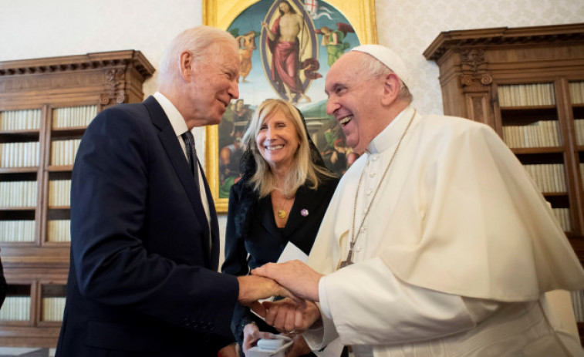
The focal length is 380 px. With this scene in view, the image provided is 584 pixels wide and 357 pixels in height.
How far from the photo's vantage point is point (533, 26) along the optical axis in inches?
154

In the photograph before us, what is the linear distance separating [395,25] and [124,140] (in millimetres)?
4082

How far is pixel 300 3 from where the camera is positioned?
443cm

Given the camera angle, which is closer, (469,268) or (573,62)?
(469,268)

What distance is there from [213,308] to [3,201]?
434 cm

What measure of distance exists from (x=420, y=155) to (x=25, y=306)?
4.52 m

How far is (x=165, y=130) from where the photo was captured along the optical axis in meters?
1.35

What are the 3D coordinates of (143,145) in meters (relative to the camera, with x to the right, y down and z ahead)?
(-0.46, -0.10, 1.19)

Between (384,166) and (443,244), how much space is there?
58 cm

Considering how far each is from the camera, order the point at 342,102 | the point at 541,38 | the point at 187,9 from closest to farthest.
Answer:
the point at 342,102, the point at 541,38, the point at 187,9

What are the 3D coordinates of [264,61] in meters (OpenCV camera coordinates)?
(-0.32, -1.37, 4.41)

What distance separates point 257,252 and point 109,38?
12.9 ft

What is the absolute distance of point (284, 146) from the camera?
233cm

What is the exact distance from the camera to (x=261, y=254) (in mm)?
2096

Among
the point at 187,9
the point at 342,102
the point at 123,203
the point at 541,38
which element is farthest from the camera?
the point at 187,9

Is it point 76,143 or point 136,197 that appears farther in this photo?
point 76,143

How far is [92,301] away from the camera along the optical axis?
1134mm

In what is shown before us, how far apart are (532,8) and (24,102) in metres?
5.92

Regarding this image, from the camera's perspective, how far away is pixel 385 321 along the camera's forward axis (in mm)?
1108

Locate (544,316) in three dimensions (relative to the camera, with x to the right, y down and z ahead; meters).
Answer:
(0.82, 0.45, 1.23)

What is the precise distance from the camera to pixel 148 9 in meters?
4.66

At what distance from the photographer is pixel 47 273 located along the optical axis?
3994 mm

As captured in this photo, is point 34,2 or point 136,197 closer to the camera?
point 136,197
